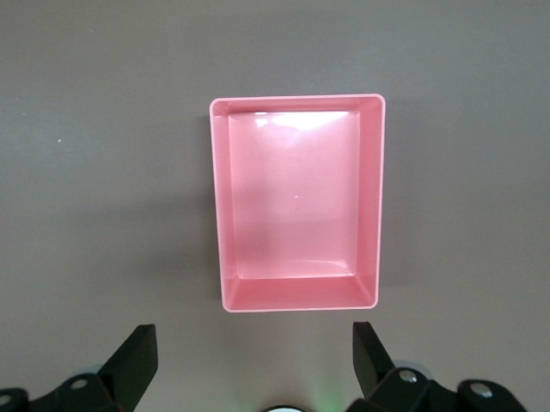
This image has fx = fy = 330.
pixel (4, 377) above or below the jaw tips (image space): below
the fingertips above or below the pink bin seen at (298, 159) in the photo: below
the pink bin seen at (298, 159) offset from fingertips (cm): 5 right, 9 up and 41 forward
